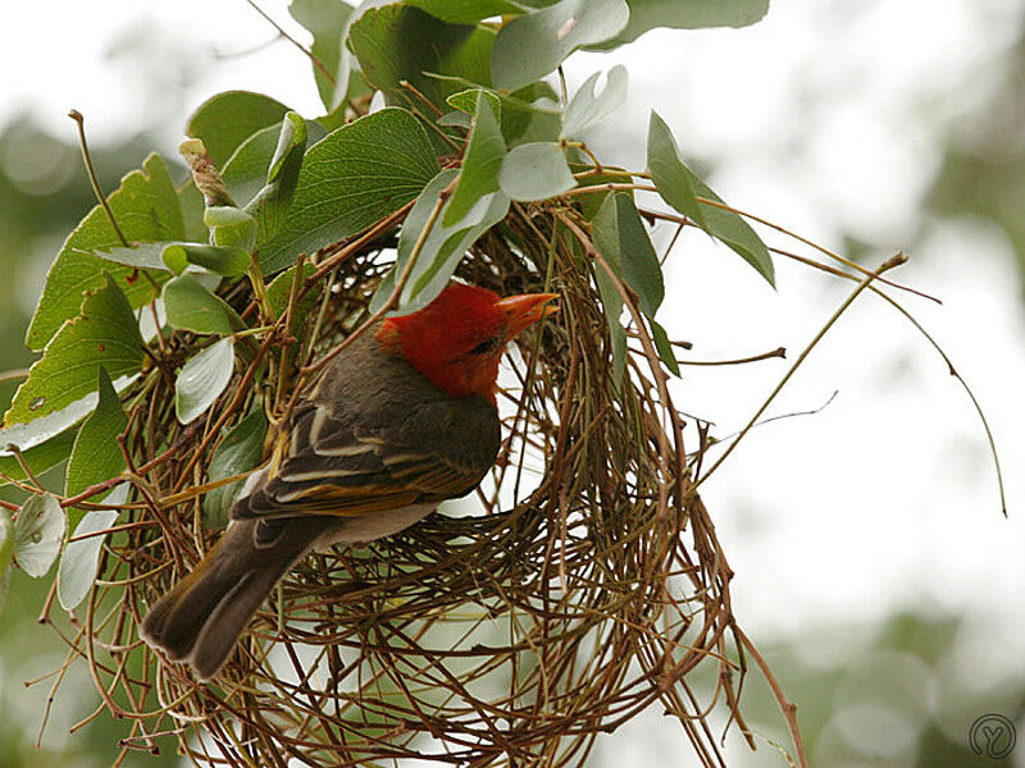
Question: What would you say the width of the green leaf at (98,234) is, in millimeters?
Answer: ~25 millimeters

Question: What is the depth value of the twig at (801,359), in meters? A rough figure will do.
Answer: ~0.40 meters

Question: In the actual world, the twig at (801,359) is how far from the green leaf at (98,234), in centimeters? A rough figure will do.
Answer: ~17 centimeters

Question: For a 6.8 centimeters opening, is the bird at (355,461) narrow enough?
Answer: Yes

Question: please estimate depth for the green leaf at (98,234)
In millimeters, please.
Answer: ~420 millimeters

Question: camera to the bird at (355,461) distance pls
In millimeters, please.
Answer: ~407 millimeters

